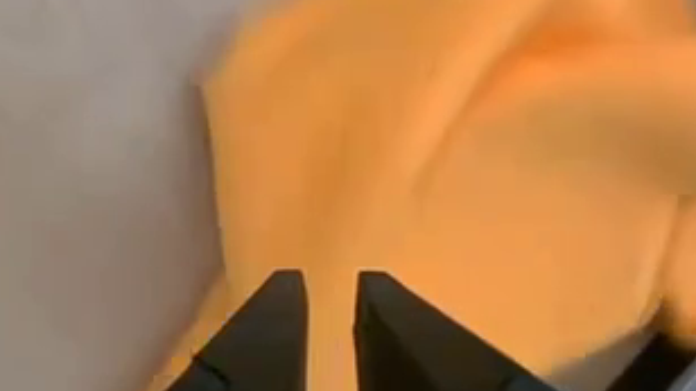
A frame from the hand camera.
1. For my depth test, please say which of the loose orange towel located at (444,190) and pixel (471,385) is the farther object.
the loose orange towel located at (444,190)
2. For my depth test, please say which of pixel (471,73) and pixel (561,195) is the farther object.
pixel (561,195)
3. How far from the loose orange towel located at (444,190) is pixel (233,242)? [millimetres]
approximately 58 millimeters
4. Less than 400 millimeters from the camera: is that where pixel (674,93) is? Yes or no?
yes
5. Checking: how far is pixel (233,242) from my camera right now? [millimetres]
approximately 195 millimeters
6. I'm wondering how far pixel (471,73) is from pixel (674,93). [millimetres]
approximately 58 millimeters
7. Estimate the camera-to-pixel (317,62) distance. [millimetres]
approximately 197 millimeters
